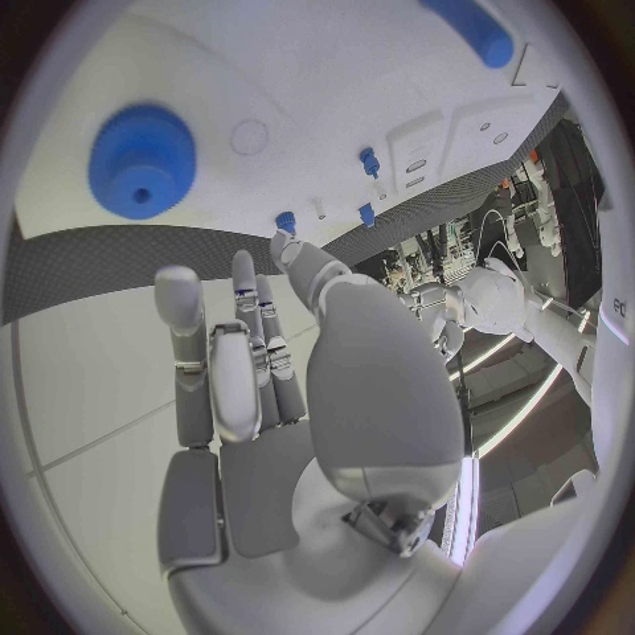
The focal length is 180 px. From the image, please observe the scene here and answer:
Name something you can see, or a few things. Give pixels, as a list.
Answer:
- round blue knob (143,160)

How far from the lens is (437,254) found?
0.637m

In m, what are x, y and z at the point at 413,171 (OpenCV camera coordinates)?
(0.116, -0.135, 0.158)

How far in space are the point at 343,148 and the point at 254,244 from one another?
0.506ft

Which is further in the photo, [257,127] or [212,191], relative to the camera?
[212,191]

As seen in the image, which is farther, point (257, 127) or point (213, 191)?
point (213, 191)

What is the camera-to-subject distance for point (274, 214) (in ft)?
0.585

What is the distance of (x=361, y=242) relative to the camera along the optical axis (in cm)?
42.7

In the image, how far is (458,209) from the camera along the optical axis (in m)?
0.377

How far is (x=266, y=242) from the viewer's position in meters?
0.241

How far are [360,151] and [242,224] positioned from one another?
12.9 centimetres

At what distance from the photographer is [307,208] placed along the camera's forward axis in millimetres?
192

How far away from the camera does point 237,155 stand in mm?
92

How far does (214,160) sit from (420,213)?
416mm

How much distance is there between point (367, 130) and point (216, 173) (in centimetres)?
11.5

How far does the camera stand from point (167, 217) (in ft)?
0.347

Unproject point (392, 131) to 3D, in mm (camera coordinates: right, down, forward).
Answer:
(67, -125, 108)

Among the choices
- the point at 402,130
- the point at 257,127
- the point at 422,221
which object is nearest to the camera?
the point at 257,127
